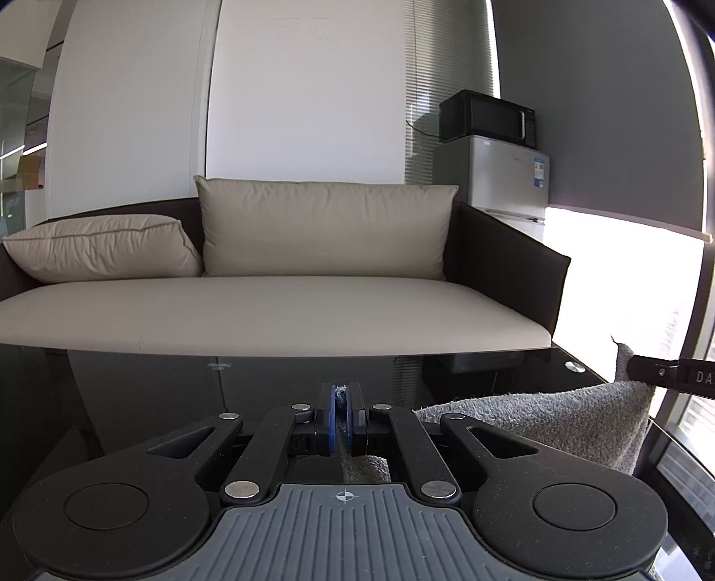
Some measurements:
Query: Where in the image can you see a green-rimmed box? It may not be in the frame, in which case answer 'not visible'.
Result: not visible
Query: Point to the beige sofa, then give the depth in centimeters. It may not be in the frame, in which case answer 'not visible'.
Result: column 277, row 309, 82.4 cm
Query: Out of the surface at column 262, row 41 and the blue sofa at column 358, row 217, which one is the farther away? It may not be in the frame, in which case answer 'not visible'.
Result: not visible
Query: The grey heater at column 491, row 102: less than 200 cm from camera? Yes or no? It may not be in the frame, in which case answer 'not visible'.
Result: not visible
